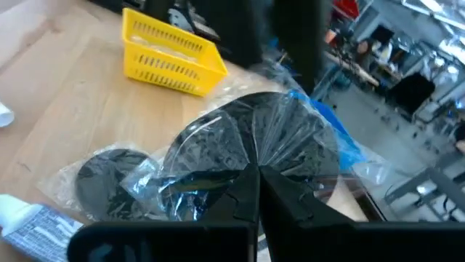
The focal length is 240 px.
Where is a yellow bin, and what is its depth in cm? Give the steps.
Position in the image: (157, 68)
Edge pixels: (123, 40), (221, 79)
Apparent span = √((221 - 123)² + (79 - 40)²) = 105 px
Real span ≈ 13.8 cm
Depth = focal length × real span / apparent span = 240 × 13.8 / 105 = 31.5 cm
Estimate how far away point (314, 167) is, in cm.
12.2
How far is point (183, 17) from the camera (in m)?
0.518
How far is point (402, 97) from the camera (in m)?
3.717
